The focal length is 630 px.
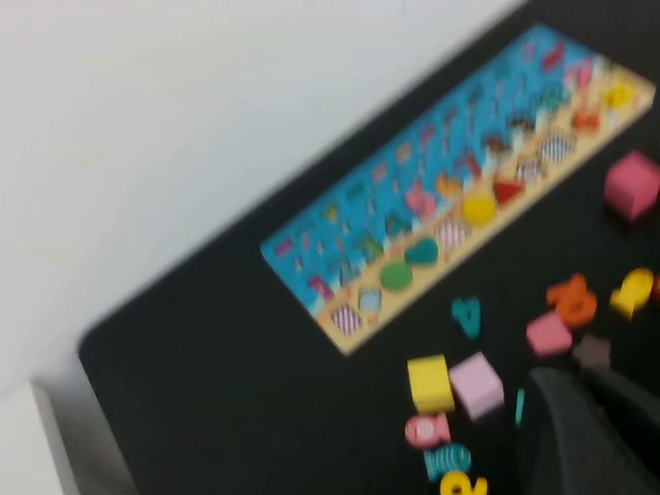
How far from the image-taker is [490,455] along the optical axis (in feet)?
1.886

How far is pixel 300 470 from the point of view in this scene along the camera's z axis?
0.626 m

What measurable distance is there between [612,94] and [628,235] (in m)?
0.203

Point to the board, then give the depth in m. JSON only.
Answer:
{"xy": [300, 259], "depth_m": 0.771}

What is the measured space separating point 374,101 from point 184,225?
301 mm

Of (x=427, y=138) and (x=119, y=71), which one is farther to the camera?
(x=427, y=138)

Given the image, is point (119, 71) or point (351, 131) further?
point (351, 131)

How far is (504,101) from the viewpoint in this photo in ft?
2.626

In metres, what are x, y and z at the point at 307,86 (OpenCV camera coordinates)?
(-0.029, -0.202, 0.760)

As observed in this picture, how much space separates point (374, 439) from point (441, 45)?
525 millimetres

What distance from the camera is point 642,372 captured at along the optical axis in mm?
568

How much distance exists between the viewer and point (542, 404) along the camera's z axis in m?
0.101

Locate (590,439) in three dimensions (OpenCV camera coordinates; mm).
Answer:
(35, 25, 85)

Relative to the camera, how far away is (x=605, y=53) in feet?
2.608

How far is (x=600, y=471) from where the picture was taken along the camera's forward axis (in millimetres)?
77

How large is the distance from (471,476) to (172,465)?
311 mm

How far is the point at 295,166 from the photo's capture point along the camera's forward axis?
835 mm
